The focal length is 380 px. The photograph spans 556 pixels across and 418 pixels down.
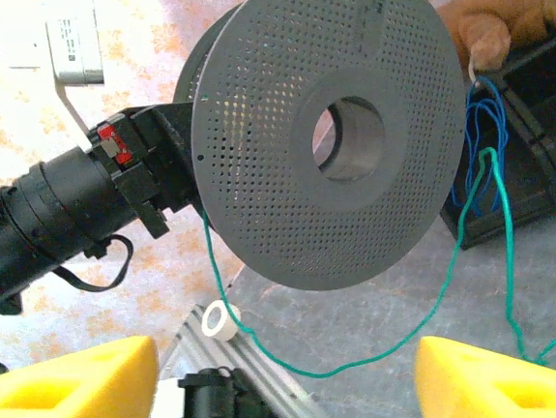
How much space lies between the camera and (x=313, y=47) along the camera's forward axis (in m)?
0.207

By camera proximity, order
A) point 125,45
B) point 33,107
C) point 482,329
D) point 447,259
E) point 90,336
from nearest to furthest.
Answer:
point 482,329
point 447,259
point 33,107
point 125,45
point 90,336

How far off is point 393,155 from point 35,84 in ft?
1.859

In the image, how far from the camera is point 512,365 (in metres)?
0.073

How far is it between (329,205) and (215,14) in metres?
0.590

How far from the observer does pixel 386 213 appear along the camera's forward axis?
0.853 ft

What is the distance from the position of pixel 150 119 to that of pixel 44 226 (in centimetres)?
8.5

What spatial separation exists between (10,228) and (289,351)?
1.492 feet

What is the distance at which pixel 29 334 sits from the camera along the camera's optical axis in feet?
2.142

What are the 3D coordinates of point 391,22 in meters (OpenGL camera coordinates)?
(0.067, 0.111, -0.224)

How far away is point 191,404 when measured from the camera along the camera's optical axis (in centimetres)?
45.6

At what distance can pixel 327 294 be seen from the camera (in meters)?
0.583

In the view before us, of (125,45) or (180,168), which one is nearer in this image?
(180,168)

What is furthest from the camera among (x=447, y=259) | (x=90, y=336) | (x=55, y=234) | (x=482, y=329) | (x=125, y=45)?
(x=90, y=336)

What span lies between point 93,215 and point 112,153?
0.138 feet

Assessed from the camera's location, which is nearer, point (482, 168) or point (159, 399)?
point (159, 399)

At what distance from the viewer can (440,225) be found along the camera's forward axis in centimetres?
50.8

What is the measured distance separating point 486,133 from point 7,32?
51.9 cm

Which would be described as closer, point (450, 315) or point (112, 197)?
point (112, 197)

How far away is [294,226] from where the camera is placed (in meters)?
0.232

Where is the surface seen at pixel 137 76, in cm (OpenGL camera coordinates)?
(-23.8, 22.4, -64.5)

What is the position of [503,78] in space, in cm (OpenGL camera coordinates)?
(27.6, 15.9, -45.5)

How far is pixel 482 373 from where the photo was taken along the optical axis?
2.75 inches
